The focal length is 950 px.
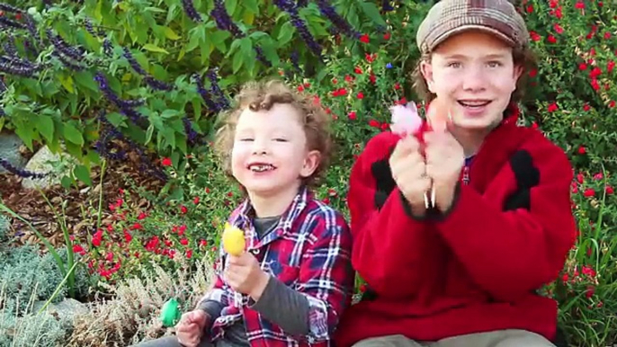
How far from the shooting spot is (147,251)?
4020mm

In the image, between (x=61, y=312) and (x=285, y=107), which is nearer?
(x=285, y=107)

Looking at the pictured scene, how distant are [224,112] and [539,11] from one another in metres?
1.57

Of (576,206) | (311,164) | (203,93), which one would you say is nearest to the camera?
(311,164)

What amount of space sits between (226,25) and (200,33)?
0.13 m

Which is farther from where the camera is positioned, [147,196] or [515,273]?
[147,196]

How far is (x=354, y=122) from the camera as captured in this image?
12.9 ft

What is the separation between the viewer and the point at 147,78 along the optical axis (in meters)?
4.32

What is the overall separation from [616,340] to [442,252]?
3.51 feet

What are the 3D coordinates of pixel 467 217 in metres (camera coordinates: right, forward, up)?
(0.36, 2.16, -0.10)

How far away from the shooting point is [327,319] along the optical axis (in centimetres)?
246

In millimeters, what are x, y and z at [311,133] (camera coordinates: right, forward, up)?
(9, 2668, 112)

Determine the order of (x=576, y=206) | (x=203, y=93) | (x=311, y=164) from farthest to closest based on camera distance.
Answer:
(x=203, y=93) > (x=576, y=206) > (x=311, y=164)

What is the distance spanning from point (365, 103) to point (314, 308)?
5.88 ft

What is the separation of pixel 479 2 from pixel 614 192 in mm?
1471

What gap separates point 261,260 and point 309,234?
0.15 meters

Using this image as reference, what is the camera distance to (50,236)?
480cm

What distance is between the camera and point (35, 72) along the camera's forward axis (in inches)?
166

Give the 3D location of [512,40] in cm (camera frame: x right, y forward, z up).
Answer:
(51, 240, 34)

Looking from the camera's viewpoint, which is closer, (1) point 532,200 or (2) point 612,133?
(1) point 532,200

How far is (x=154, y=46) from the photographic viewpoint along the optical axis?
4.40 metres

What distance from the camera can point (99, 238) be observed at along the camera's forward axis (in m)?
4.11

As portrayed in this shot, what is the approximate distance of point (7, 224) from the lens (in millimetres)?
4613
